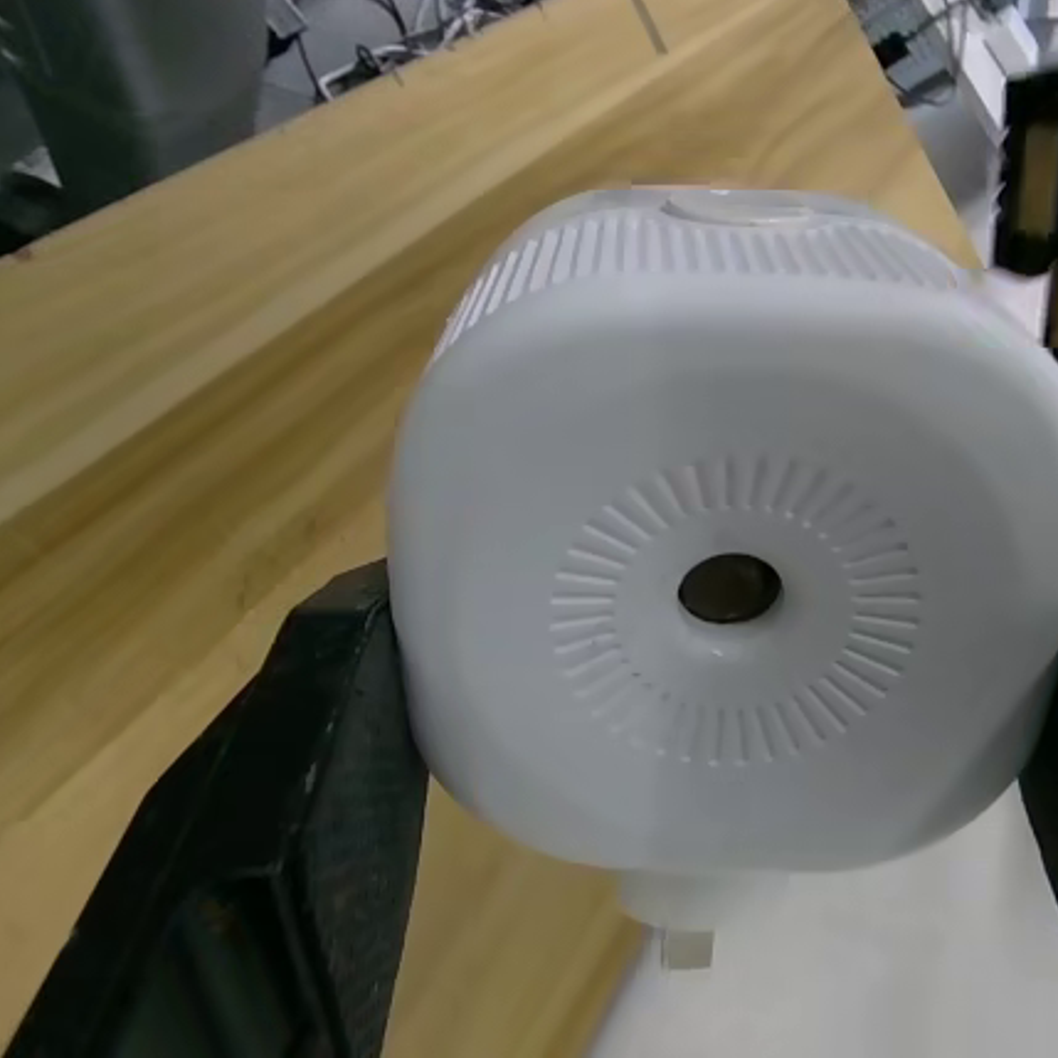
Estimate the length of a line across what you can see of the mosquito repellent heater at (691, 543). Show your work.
Actual size ≈ 5.7 cm
Edge pixels: (398, 448), (1055, 662)
Apparent size = √((1055 − 398)² + (662 − 448)²) = 691 px
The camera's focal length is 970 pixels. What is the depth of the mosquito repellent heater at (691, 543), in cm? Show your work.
Depth = focal length × actual size / apparent size = 970 × 5.7 / 691 = 8.0 cm
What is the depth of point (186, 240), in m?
0.278
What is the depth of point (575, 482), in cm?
7.3
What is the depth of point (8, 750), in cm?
22.4
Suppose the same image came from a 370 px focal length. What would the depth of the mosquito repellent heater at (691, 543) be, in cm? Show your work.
Depth = focal length × actual size / apparent size = 370 × 5.7 / 691 = 3.1 cm
